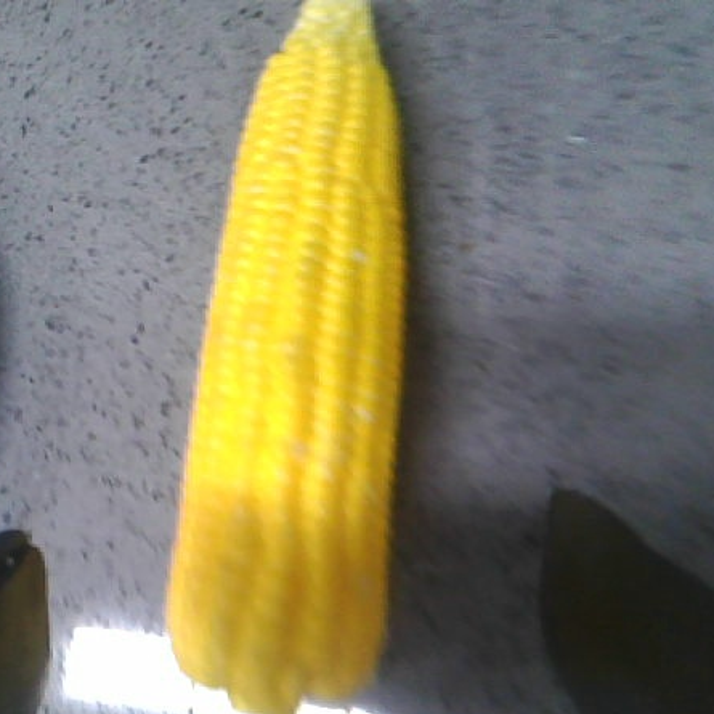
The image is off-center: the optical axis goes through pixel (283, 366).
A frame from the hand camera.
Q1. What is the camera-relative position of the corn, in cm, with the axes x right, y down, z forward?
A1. -0.1, 4.0, 15.8

